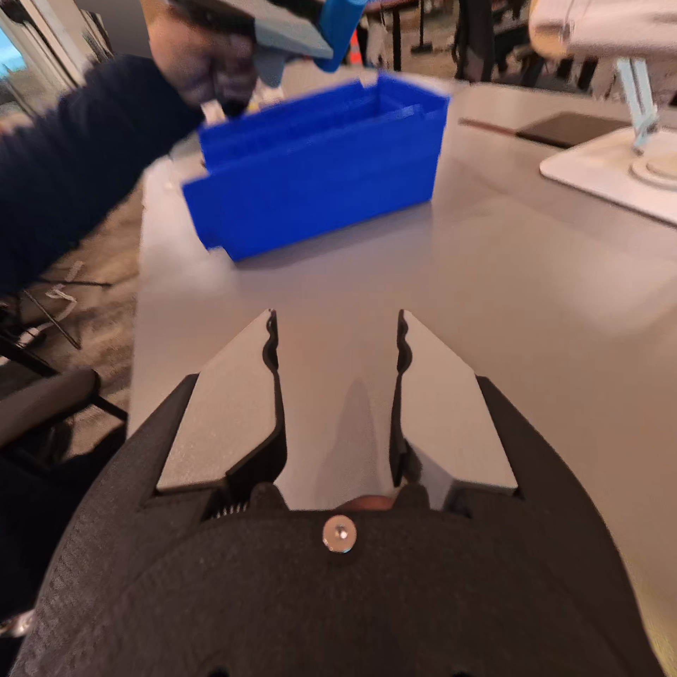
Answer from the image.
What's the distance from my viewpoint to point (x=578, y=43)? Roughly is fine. 245 millimeters
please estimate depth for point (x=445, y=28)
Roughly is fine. 4935 millimeters
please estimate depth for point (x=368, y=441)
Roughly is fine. 189 millimeters
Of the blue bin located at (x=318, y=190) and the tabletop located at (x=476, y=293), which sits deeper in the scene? the blue bin
